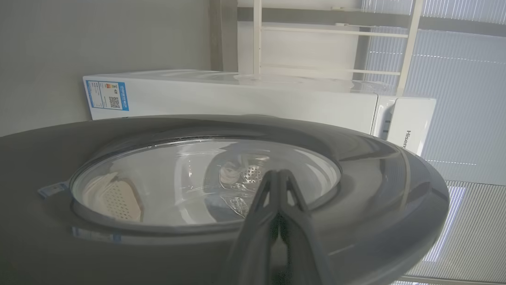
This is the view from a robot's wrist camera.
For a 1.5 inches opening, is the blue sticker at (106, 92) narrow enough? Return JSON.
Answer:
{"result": false}
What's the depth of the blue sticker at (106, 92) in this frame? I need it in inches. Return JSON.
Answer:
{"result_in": 20.9}
